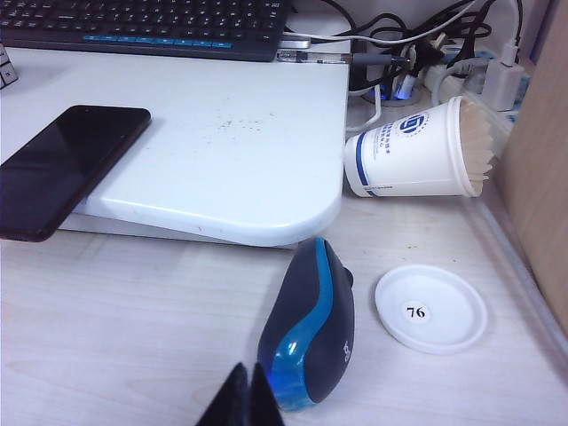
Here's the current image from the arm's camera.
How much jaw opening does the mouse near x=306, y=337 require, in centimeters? Probably around 4.5 cm.
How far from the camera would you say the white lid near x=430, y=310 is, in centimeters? The white lid near x=430, y=310 sits about 26.2 cm away.
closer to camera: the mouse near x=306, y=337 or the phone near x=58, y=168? Looks like the mouse.
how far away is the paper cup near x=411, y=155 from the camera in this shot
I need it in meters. 0.297 m or so.
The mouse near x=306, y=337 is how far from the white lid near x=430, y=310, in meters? It's about 0.110 m.
